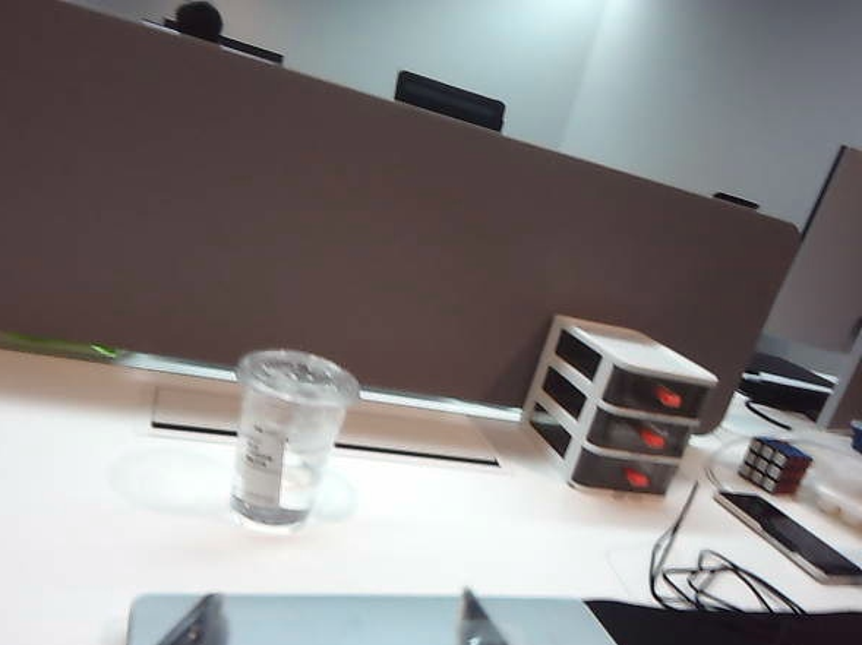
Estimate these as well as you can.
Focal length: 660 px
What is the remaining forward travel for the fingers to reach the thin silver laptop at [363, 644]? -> That'd be 20.1 centimeters.
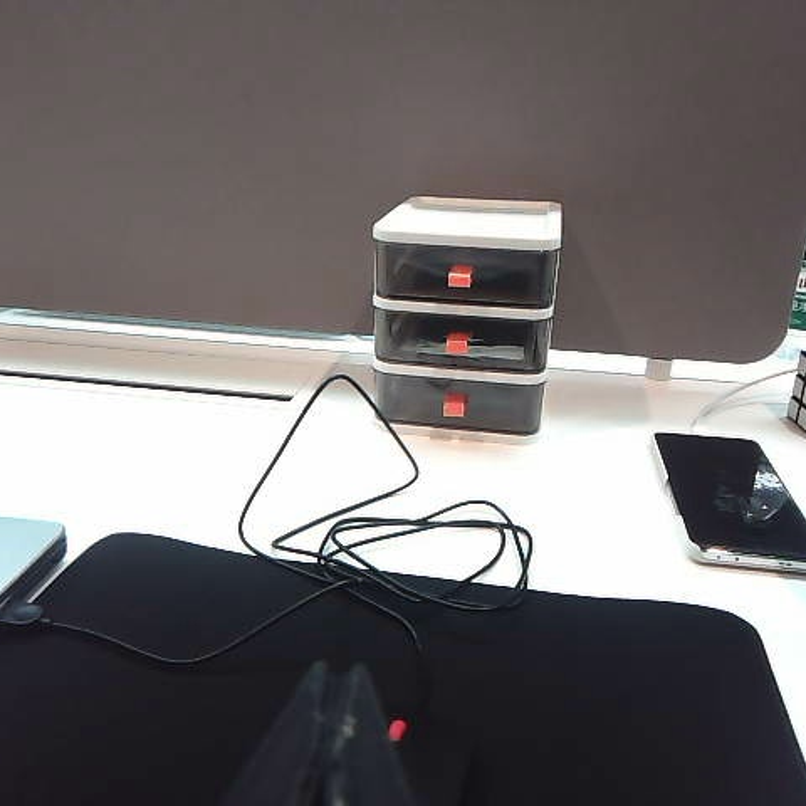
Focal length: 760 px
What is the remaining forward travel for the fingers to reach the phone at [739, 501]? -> That'd be 32.1 centimeters.
